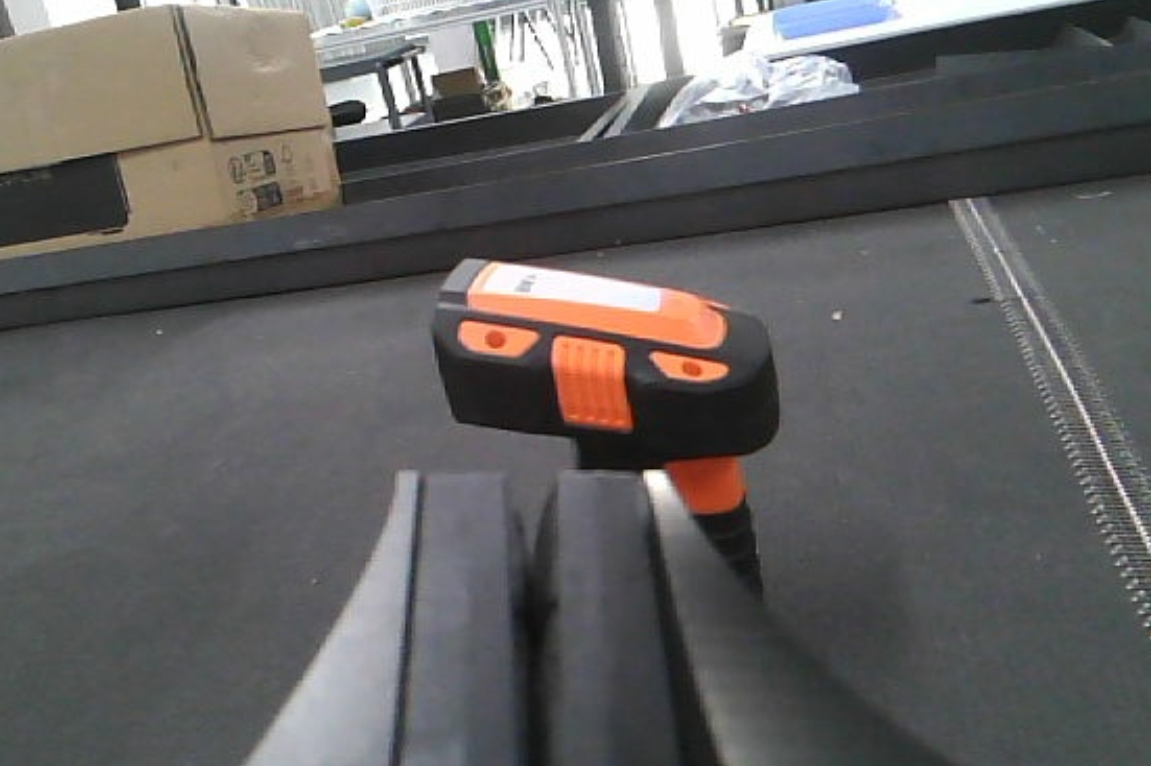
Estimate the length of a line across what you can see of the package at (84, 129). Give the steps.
True span ≈ 21.7 cm
Opposite edges: (68, 28), (103, 240)
Apparent span = √((103 − 68)² + (240 − 28)²) = 215 px
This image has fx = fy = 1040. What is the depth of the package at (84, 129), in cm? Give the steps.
Distance from the camera = focal length × true span / apparent span = 1040 × 21.7 / 215 = 105.0 cm
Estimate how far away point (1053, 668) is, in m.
0.370
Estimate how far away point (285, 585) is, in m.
0.536
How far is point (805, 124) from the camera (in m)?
1.130
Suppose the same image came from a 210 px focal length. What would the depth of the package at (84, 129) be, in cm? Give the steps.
Distance from the camera = focal length × true span / apparent span = 210 × 21.7 / 215 = 21.2 cm
